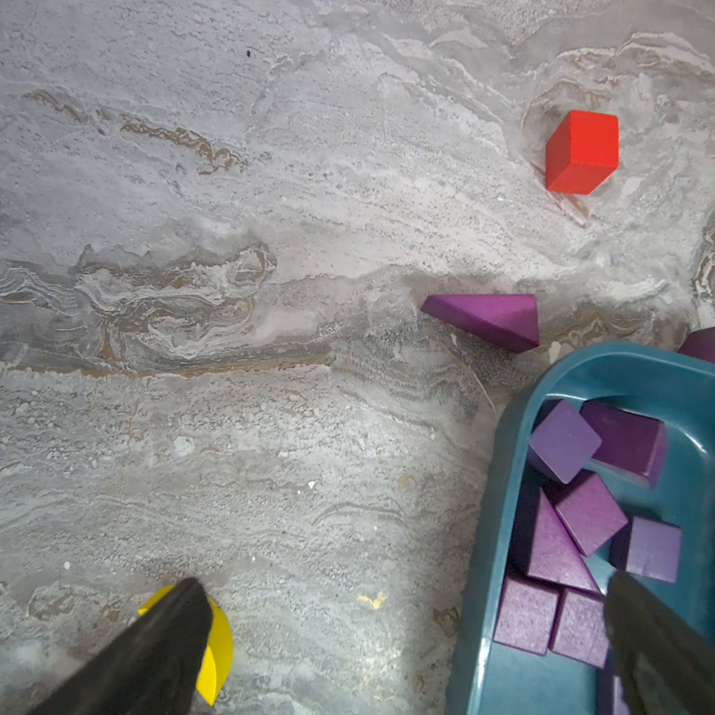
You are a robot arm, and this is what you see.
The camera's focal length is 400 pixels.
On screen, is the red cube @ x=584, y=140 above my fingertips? Yes.
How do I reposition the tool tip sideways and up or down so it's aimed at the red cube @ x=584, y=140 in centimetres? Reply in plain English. Just 9.9 centimeters to the right and 9.2 centimeters up.
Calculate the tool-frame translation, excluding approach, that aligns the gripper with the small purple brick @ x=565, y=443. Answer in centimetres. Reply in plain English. The sideways and vertical offset from the gripper's axis to the small purple brick @ x=565, y=443 is 8.0 centimeters to the right and 3.5 centimeters down.
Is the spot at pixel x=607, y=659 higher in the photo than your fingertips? No.
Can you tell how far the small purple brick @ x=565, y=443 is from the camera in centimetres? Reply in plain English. 20.1 centimeters, roughly.
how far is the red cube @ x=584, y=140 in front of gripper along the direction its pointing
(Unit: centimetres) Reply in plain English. Still 18.8 centimeters.
